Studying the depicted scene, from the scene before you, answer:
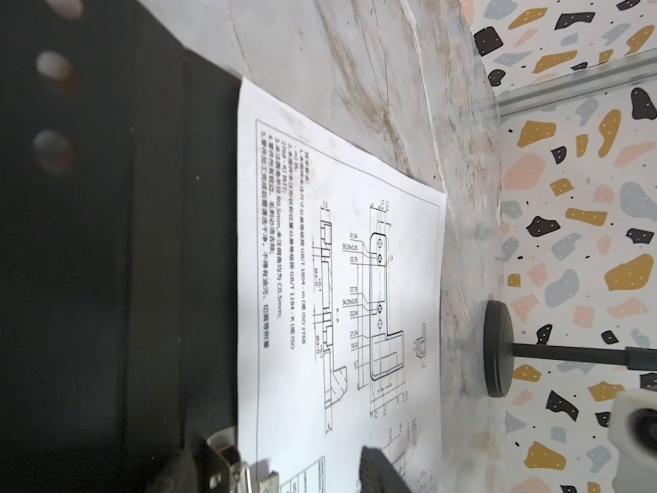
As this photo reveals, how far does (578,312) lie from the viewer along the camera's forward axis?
62.6 cm

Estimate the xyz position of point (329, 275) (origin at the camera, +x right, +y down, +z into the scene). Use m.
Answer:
(-0.001, 0.012, 0.158)

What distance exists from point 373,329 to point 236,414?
103 mm

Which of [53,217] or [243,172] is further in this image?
[243,172]

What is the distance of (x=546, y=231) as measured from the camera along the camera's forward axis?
65.7cm

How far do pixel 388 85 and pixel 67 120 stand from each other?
20.2 cm

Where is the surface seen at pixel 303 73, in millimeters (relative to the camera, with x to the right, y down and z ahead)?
(-12, -66, 152)

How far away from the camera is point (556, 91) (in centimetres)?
65.1

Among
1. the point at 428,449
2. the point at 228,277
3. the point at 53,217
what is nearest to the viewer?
the point at 53,217

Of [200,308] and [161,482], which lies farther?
[200,308]

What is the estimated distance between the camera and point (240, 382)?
0.108m

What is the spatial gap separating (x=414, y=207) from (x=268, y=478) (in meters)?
0.192

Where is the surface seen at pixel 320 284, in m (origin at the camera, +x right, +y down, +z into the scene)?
(-0.004, 0.015, 0.152)

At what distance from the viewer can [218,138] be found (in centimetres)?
10.7

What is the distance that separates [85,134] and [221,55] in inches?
2.12

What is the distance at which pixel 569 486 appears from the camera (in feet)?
1.975

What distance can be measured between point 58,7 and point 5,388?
7.2cm

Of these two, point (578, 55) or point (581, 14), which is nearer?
point (581, 14)

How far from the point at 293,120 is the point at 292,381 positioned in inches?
3.65

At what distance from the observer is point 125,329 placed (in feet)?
0.252

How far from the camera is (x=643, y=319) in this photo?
0.592 m

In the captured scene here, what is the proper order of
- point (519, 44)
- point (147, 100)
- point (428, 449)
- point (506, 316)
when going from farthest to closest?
1. point (519, 44)
2. point (506, 316)
3. point (428, 449)
4. point (147, 100)

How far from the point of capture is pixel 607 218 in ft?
2.048
